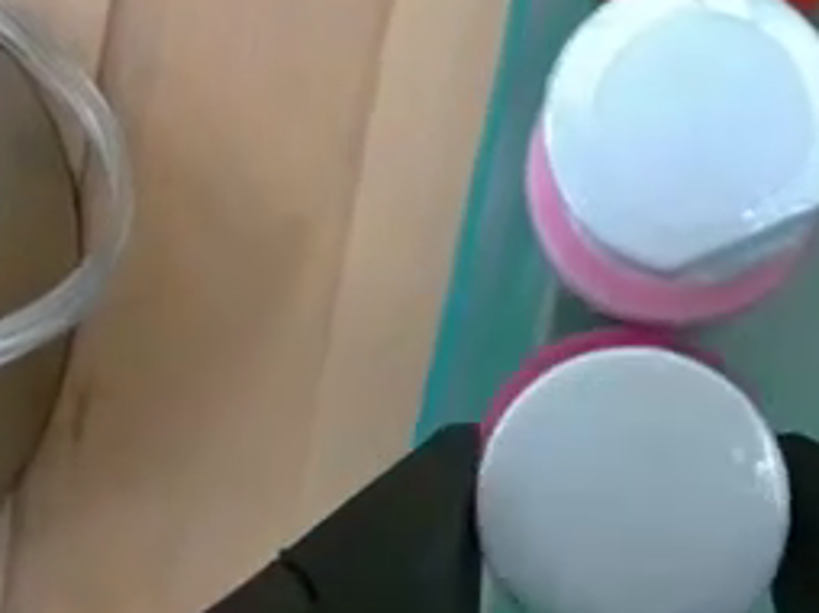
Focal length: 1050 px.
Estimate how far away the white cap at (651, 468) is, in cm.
9.0
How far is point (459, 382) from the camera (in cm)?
19.2
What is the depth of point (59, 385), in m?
0.198
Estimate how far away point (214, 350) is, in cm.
19.7
